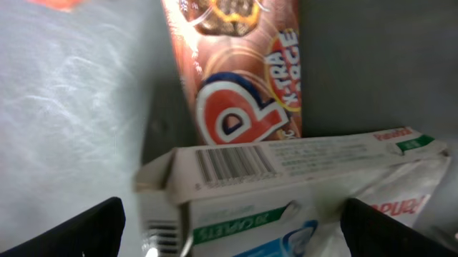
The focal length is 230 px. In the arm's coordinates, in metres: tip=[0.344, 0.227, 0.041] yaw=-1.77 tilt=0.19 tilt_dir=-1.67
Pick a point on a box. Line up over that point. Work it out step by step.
Box: at (256, 193)
Spot straight below the gripper: (228, 210)
Offset right in the image ≈ 0.005 m
Offset up in the image ≈ 0.024 m
Image right, in the arm's axes = (cos(yaw), sin(yaw)) = (cos(-1.77), sin(-1.77)) = (-0.198, -0.980)
Image up, in the arm's axes = (-sin(yaw), cos(yaw)) = (0.980, -0.198)
Move = offset right * image right + offset up * image up = 0.005 * (-0.198, -0.980) + 0.024 * (0.980, -0.198) = (0.023, -0.010) m
Target = tip + move = (0.344, 0.227) + (0.023, -0.010) = (0.367, 0.217) m
Length of the move = sqrt(0.023^2 + (-0.010)^2) = 0.025 m
Lined up before moving (within 0.02 m)? 0.025 >= 0.02, so no
